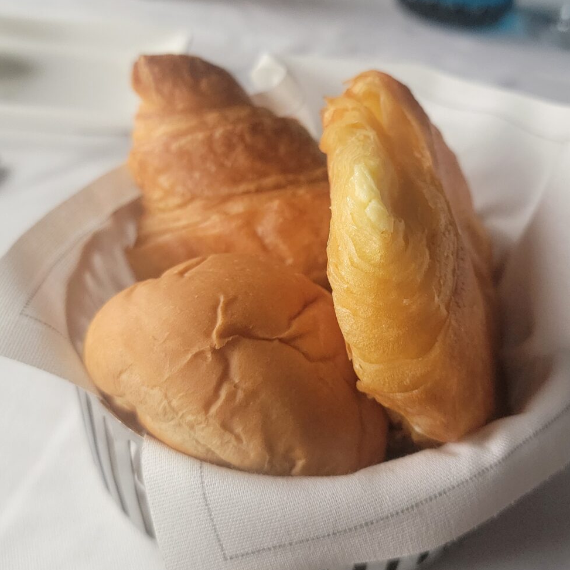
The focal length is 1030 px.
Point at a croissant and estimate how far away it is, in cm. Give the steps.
Position in the image: (410, 265)
Edges: (366, 72), (447, 440)
Apparent size = √((447 - 366)² + (440 - 72)²) = 377 px
Real size ≈ 10.9 cm
Distance = focal length × real size / apparent size = 1030 × 10.9 / 377 = 29.8 cm
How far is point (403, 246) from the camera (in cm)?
28.8
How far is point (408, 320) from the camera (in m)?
0.292
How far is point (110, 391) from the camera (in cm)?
30.6
